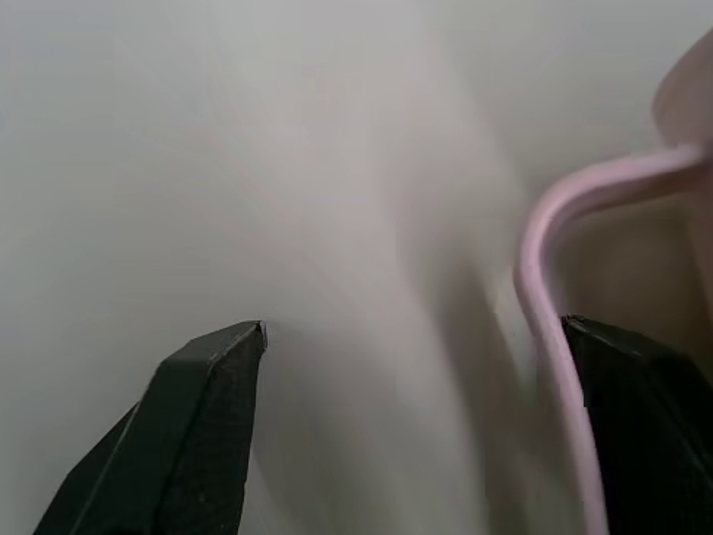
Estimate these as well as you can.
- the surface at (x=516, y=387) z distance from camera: 0.102 m
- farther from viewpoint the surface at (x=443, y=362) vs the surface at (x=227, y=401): the surface at (x=443, y=362)
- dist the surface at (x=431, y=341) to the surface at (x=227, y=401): 0.041 m
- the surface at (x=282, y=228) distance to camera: 0.111 m
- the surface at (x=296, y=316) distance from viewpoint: 0.106 m
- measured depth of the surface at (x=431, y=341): 0.105 m
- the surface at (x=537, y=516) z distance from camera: 0.097 m
